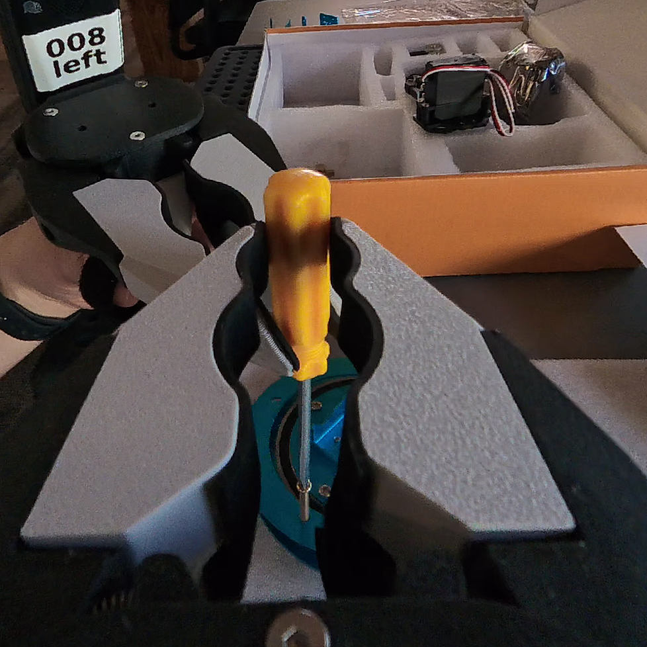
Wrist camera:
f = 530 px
A string stretched from the point at column 423, row 484 to the point at column 305, row 139 would measure 430 millimeters.
Comparing the point at column 613, row 421 with the point at column 609, row 2, the nearer to the camera is the point at column 613, row 421.
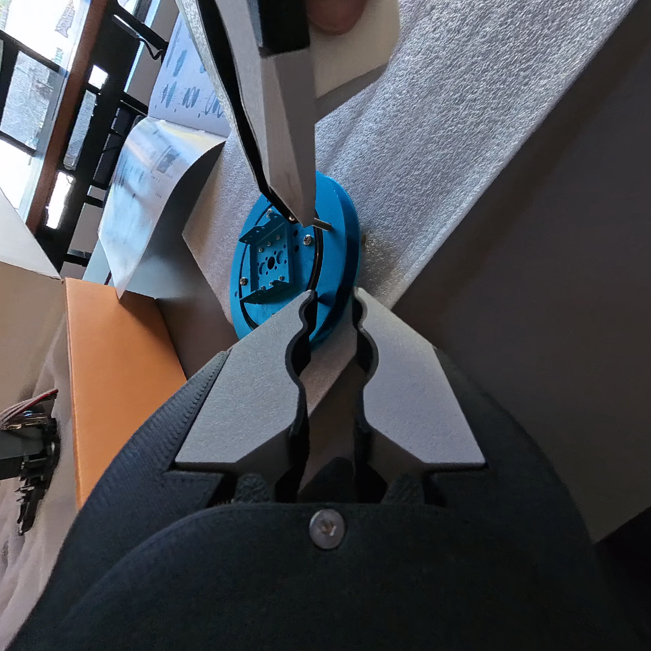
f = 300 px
A string stretched from the point at column 142, row 402 to the point at column 492, row 294 would measure 249 millimeters.
Comparing the point at column 122, row 165 with the point at column 460, row 244, the nearer to the camera is the point at column 460, row 244.
